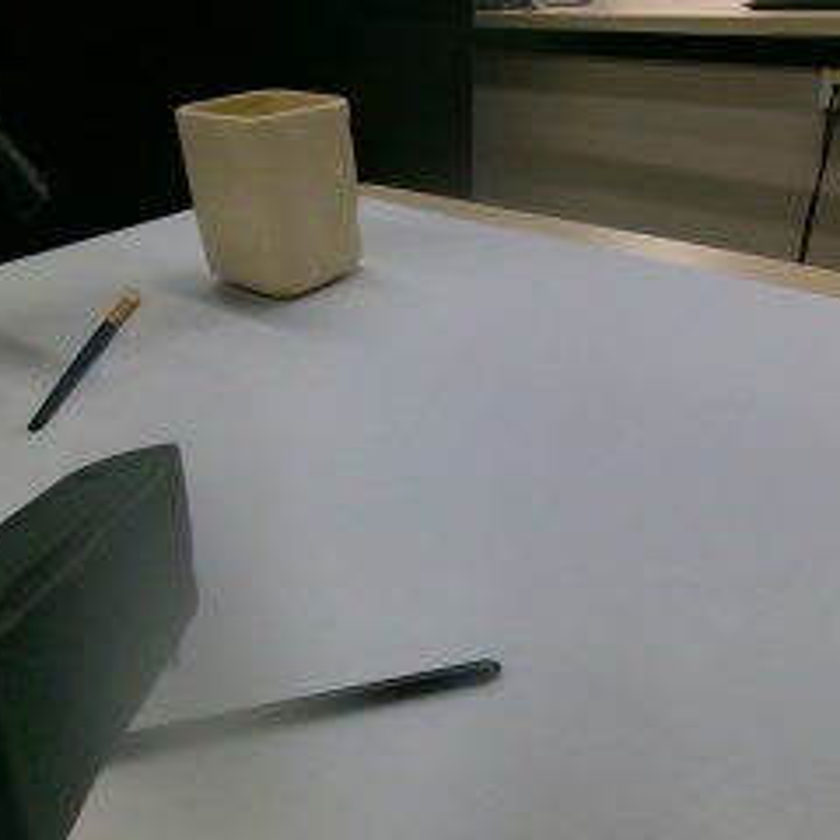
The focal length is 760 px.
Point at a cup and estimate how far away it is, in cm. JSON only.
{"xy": [264, 138], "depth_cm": 42.2}
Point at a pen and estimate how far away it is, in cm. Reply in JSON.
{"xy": [127, 306], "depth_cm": 46.8}
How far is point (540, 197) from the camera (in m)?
1.750
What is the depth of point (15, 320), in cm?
46.9
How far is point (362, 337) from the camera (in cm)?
42.9
